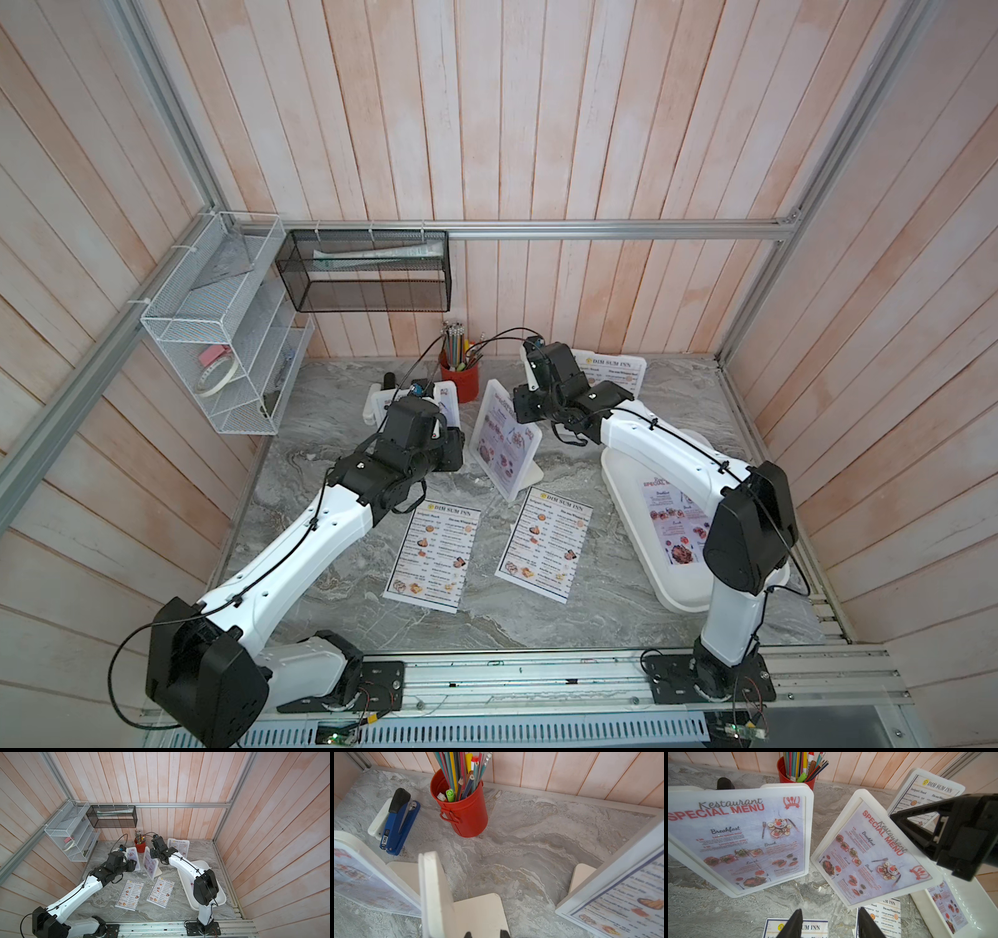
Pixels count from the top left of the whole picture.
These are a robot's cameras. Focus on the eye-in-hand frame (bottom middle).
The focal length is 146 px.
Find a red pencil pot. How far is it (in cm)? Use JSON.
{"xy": [466, 816], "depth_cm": 28.4}
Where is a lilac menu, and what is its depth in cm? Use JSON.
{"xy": [339, 874], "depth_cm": 18.3}
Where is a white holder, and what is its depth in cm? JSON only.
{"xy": [355, 843], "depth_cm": 13.4}
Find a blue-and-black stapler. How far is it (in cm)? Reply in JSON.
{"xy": [398, 825], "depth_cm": 36.0}
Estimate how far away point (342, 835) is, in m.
0.13
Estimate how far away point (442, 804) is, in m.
0.26
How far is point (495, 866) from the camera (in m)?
0.32
